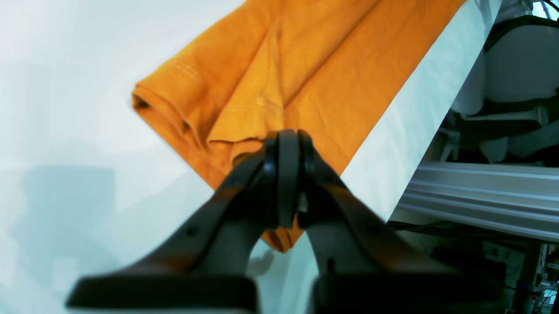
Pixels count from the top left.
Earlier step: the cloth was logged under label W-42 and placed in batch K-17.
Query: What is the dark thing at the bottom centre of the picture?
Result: It's the black gripper that belongs to the robot or hand-held device taking the photo.
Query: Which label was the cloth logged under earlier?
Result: The cloth was logged under label W-42.
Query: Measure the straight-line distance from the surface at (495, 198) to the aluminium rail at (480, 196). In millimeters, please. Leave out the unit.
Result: 13
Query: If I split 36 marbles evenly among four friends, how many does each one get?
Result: Each friend gets nine marbles.
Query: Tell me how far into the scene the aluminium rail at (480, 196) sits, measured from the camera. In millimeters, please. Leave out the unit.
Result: 269
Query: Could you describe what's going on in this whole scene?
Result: A black gripper is reaching over a crumpled orange cloth that lies on a pale, smooth tabletop. Off to the right, past the table's edge, there are metal rails and what looks like the base of a chair in a darker area.
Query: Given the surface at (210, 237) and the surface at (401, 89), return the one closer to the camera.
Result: surface at (210, 237)
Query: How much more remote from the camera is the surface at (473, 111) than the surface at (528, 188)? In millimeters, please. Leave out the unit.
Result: 886
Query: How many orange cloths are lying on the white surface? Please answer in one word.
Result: One
